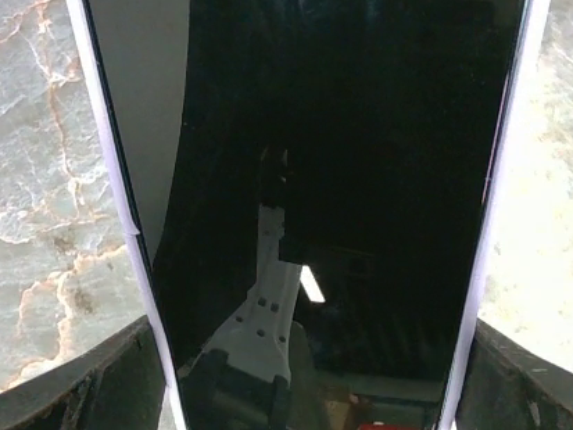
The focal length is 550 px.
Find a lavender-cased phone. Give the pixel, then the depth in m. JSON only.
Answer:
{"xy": [308, 200], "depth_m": 0.104}

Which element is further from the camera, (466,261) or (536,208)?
(536,208)

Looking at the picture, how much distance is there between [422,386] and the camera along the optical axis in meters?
0.12

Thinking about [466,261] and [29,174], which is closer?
[466,261]

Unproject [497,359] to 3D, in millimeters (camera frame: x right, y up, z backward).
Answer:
(41, -28, -102)

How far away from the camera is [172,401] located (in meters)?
0.13

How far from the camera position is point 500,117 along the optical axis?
0.292 feet

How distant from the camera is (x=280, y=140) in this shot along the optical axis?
0.10 meters

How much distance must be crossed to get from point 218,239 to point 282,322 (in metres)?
0.02

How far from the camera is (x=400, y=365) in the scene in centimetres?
11.6

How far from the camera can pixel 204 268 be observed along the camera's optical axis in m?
0.12

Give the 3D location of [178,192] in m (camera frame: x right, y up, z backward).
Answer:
(-0.021, 0.004, -0.109)

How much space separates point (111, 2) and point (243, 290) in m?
0.06

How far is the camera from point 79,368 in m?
0.10

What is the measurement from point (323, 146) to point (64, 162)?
0.13 m

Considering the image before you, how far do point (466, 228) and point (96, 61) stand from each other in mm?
72

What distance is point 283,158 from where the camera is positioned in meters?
0.10
